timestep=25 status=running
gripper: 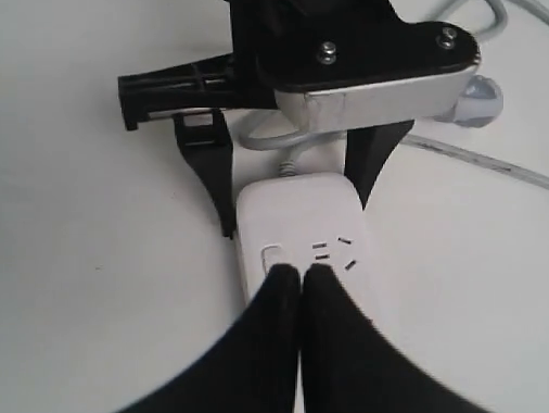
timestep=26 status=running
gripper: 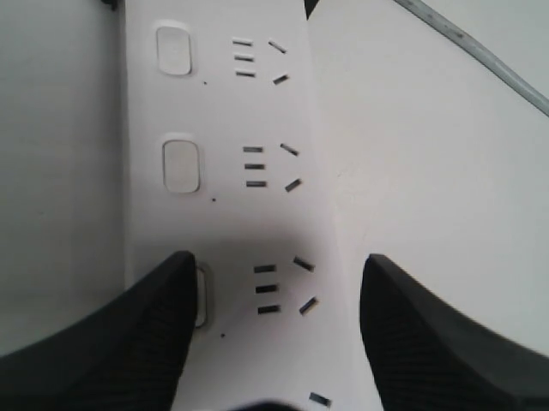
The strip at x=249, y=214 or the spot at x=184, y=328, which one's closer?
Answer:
spot at x=184, y=328
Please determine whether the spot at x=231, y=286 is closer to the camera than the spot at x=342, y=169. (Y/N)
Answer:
Y
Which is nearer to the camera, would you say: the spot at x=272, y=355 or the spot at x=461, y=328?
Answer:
spot at x=461, y=328
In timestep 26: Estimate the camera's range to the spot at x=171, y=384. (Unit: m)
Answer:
0.100
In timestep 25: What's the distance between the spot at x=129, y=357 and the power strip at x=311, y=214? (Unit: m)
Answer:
0.122
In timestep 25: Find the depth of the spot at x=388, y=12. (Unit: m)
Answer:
0.205
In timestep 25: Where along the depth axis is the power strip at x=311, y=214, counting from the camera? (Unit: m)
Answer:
0.302
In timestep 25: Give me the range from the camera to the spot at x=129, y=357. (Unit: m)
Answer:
0.287
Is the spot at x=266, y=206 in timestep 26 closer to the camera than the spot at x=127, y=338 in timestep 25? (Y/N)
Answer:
Y
